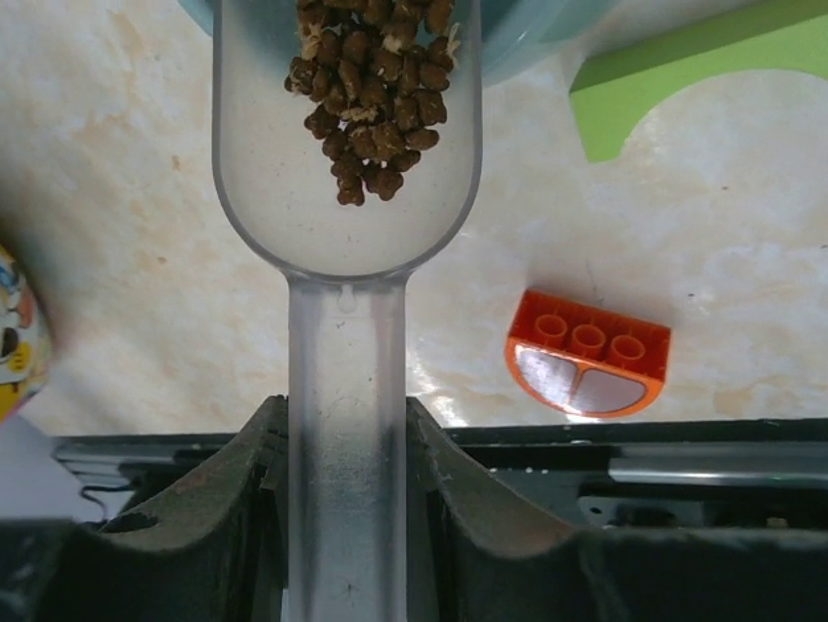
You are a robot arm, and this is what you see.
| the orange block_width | 6 cm. |
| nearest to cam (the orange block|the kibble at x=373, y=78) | The kibble. |
